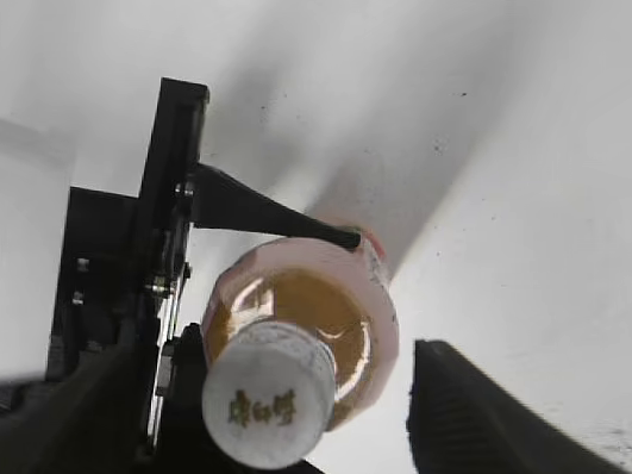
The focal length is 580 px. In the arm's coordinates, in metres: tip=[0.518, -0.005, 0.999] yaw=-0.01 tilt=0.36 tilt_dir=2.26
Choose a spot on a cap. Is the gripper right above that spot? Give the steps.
Cap: at (267, 409)
Going straight down, the gripper lands at: (280, 377)
Gap right in the image ≈ -0.003 m
Gap up in the image ≈ -0.007 m
Image right, in the arm's axes = (cos(yaw), sin(yaw)) = (cos(-0.01), sin(-0.01)) = (1.000, -0.010)
Image up, in the arm's axes = (-sin(yaw), cos(yaw)) = (0.010, 1.000)
Move = gap right × image right + gap up × image up = -0.003 × (1.000, -0.010) + (-0.007) × (0.010, 1.000) = (-0.003, -0.007) m
Goal = tip + move = (0.518, -0.005) + (-0.003, -0.007) = (0.515, -0.012) m
Distance to move = √((-0.003)² + (-0.007)²) = 0.008 m
Lined up (within 0.02 m)? 0.008 < 0.02, so yes
